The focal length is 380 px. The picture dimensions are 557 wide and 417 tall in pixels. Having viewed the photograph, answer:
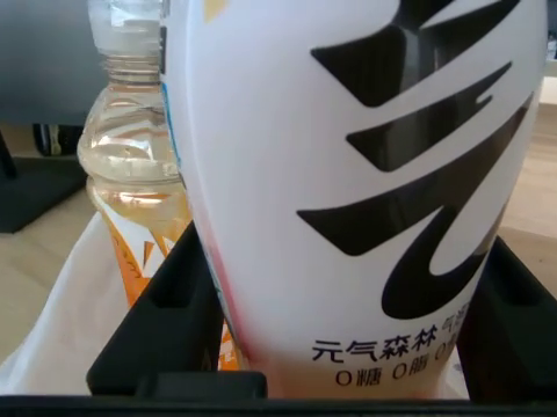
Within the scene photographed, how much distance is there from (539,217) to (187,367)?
1.437 feet

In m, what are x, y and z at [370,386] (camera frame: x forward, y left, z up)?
(0.079, -0.020, -0.038)

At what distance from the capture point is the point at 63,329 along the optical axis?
0.663 ft

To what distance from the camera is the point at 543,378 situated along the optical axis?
6.1 centimetres

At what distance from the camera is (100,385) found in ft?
0.214

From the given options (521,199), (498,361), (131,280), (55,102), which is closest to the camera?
(498,361)

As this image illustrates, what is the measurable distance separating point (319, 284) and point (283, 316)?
0.011m

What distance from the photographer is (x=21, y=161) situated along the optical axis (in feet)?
2.096

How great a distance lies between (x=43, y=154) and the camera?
0.657 metres

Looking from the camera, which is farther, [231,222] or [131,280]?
[131,280]

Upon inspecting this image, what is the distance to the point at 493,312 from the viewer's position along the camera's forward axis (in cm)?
7.6

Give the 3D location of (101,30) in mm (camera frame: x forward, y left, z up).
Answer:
(146, 66, 67)

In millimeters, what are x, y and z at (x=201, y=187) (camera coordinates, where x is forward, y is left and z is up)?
(64, 13, 4)

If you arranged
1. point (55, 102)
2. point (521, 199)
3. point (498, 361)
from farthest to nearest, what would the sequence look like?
point (55, 102) → point (521, 199) → point (498, 361)

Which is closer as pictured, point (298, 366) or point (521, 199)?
point (298, 366)

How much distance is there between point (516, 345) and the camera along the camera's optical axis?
2.66 inches

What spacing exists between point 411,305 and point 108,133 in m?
0.136

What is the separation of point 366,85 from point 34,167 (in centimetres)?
69.1

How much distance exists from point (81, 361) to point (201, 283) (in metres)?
0.160

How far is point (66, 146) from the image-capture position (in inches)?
25.65

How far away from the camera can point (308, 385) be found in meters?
0.080

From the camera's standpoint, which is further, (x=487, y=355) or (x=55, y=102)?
(x=55, y=102)

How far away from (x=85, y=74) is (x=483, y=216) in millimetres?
475
